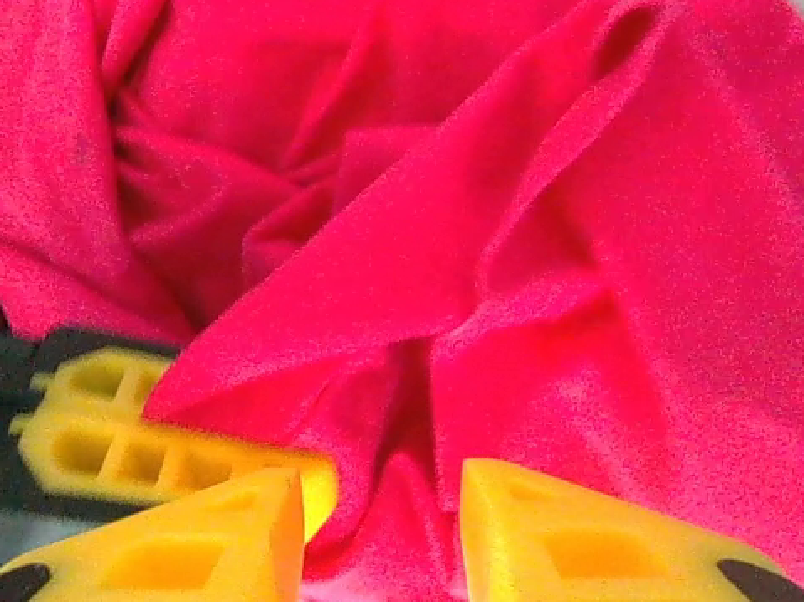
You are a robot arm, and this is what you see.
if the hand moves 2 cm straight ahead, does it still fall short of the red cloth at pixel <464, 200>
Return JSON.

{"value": true}

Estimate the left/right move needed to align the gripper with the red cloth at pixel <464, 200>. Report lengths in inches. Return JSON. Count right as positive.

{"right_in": 0.7}

